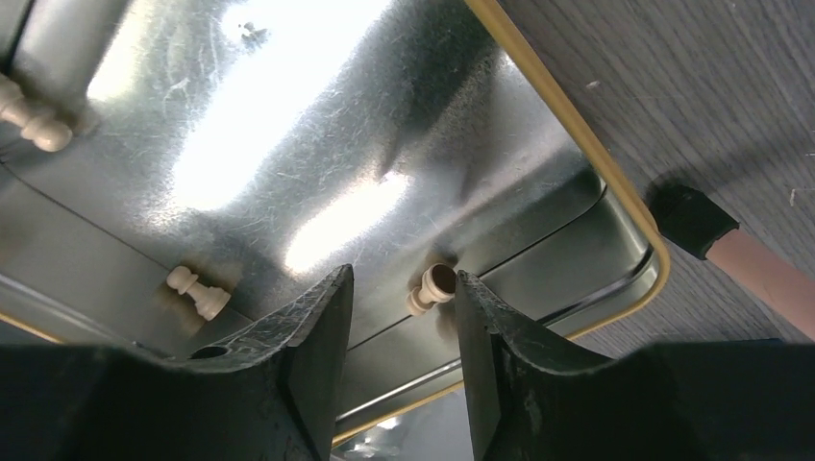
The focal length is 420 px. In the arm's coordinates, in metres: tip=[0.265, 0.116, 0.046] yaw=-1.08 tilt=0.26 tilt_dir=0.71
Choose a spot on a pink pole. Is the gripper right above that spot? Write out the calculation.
Pink pole: at (777, 282)
Going straight down, the gripper lands at: (407, 225)
Gap right in the picture: about 0.117 m
Gap up in the picture: about 0.015 m, after correcting for the viewing angle (in raw pixels, the point is below the landing spot)
Picture right, in the arm's axes = (cos(yaw), sin(yaw)) = (cos(-1.08), sin(-1.08)) = (0.471, -0.882)
Picture up, in the arm's axes = (-sin(yaw), cos(yaw)) = (0.882, 0.471)
Move = gap right * picture right + gap up * picture up = 0.117 * (0.471, -0.882) + 0.015 * (0.882, 0.471) = (0.068, -0.096) m
Goal = tip + move = (0.265, 0.116) + (0.068, -0.096) = (0.333, 0.020) m
Length of the move = sqrt(0.068^2 + (-0.096)^2) = 0.118 m
Lined up (within 0.02 m)? 0.118 >= 0.02, so no
